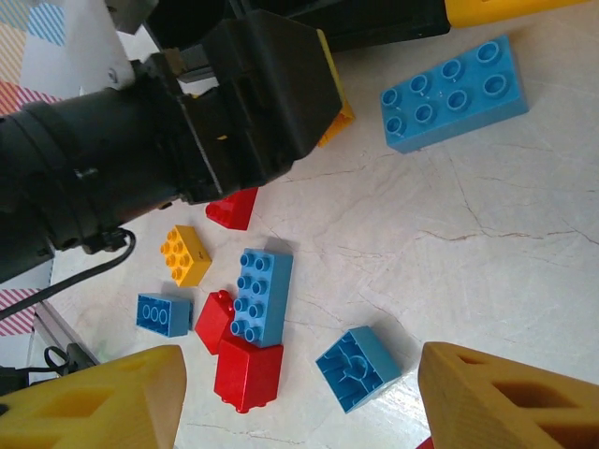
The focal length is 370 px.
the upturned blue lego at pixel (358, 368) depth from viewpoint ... 204 mm
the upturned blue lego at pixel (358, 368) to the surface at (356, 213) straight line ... 90 mm
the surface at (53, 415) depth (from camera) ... 64 mm
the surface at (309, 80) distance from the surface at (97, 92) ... 89 mm
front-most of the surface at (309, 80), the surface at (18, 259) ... the surface at (18, 259)
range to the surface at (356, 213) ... 227 mm
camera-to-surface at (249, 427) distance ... 274 mm
